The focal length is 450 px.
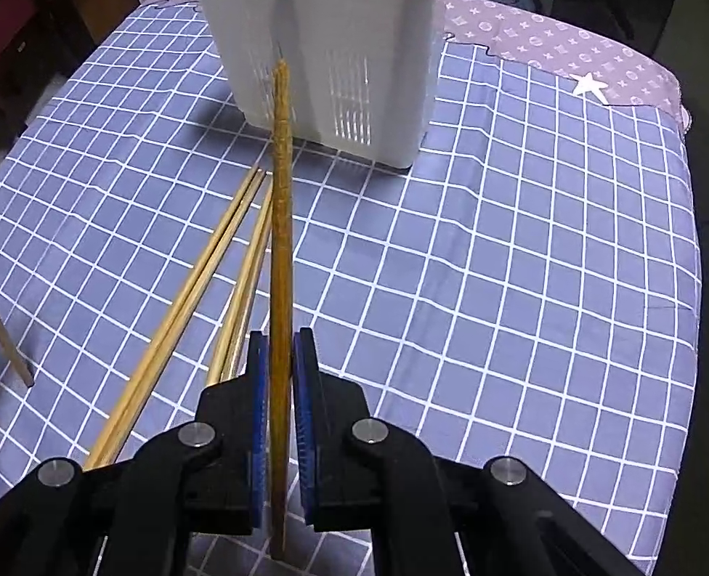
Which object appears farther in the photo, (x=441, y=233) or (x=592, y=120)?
(x=592, y=120)

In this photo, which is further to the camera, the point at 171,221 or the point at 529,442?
the point at 171,221

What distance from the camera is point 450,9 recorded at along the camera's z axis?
0.374 meters

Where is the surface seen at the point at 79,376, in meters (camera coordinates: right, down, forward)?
(-0.172, 0.062, 0.243)

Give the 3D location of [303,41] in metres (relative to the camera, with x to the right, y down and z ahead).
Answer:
(-0.024, -0.133, 0.217)

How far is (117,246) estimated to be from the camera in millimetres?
279

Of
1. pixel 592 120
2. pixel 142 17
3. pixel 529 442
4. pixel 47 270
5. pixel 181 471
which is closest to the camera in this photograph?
pixel 181 471

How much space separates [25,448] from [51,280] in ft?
0.409

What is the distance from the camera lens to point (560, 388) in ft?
0.787

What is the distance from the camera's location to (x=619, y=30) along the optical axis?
34.86 inches

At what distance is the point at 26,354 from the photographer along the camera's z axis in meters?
0.247

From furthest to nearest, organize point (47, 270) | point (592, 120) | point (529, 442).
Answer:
point (592, 120) → point (47, 270) → point (529, 442)

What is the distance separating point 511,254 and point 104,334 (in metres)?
0.265

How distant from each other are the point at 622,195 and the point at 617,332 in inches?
4.22

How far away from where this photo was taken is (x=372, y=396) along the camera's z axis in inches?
9.49

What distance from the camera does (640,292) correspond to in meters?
0.260

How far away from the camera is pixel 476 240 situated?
0.277 metres

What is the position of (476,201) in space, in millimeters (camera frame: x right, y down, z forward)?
(83, -55, 288)

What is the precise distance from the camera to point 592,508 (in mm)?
212

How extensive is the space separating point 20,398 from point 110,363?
7.8cm

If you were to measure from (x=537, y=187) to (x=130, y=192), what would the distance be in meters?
0.297

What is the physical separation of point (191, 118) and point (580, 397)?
1.130 feet

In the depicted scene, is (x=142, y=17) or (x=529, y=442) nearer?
(x=529, y=442)
